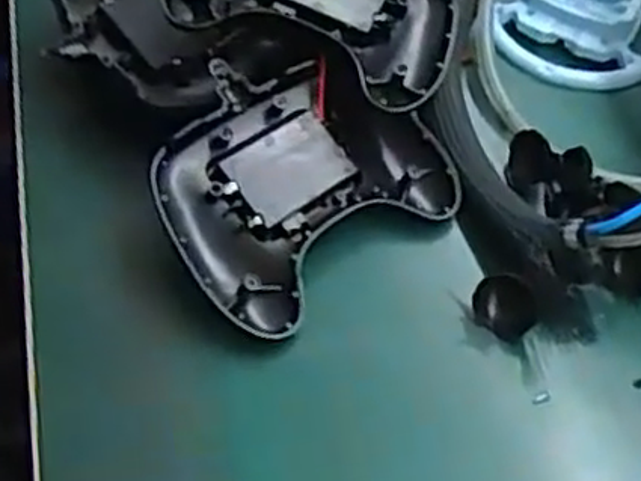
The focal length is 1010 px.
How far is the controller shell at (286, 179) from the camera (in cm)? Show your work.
Edges: (193, 280), (414, 117)
Physical size ≈ 11.5 cm
Size in pixels = √((414 − 193)² + (280 − 117)²) = 275 px
Distance = focal length × physical size ÷ size in pixels = 1010 × 11.5 ÷ 275 = 42.2 cm
